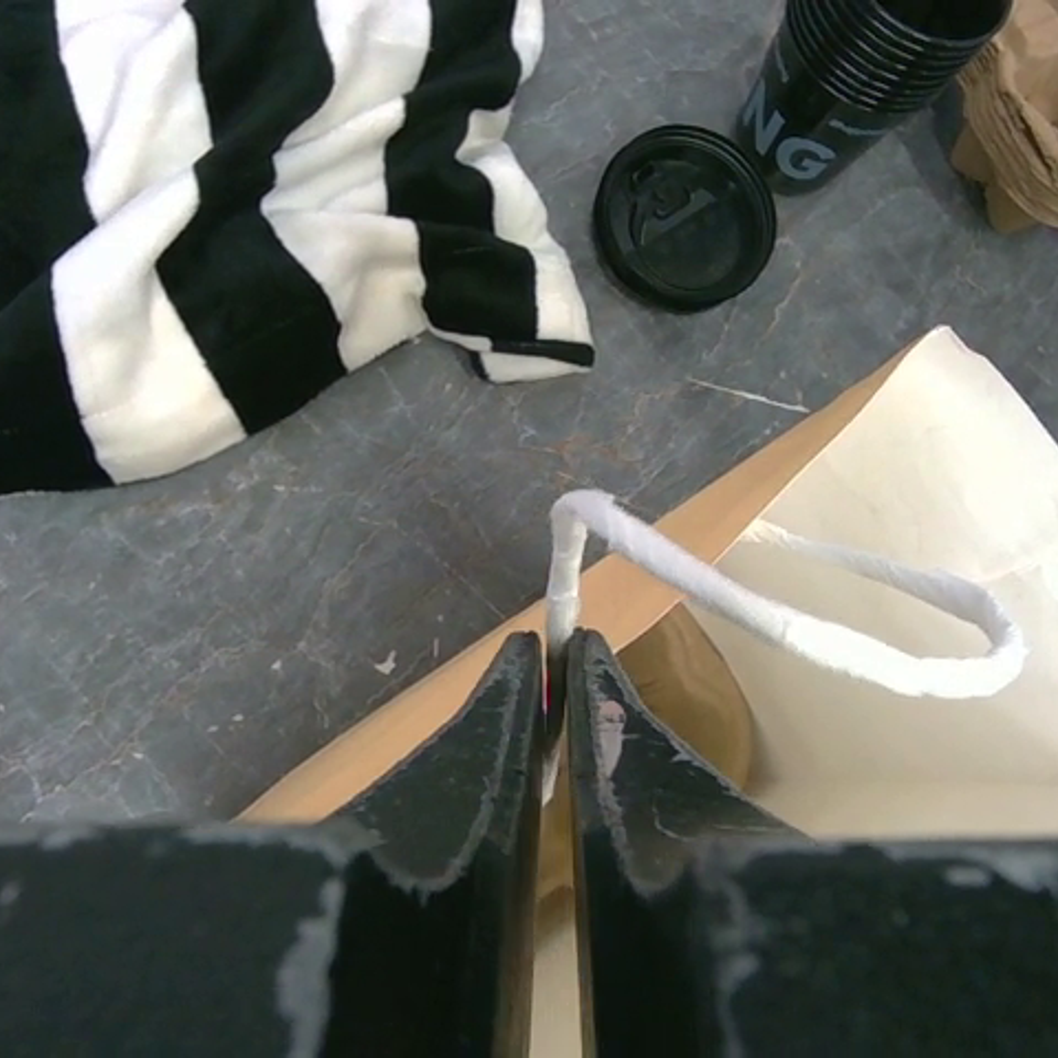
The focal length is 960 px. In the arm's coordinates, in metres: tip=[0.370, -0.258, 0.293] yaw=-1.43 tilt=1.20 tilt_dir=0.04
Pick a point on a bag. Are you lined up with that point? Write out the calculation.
Bag: pixel (984, 532)
Going straight down, the gripper lands at: (401, 764)
Gap right in the image ≈ 0.094 m
Gap up in the image ≈ 0.031 m
Image right, in the arm's axes = (cos(yaw), sin(yaw)) = (cos(-1.43), sin(-1.43)) = (0.140, -0.990)
Image up, in the arm's axes = (-sin(yaw), cos(yaw)) = (0.990, 0.140)
Move = gap right · image right + gap up · image up = 0.094 · (0.140, -0.990) + 0.031 · (0.990, 0.140) = (0.044, -0.089) m
New position = tip + move = (0.370, -0.258) + (0.044, -0.089) = (0.414, -0.347) m
Length of the move = √(0.044² + (-0.089)²) = 0.099 m
Lined up (within 0.02 m)? 0.099 ≥ 0.02, so no
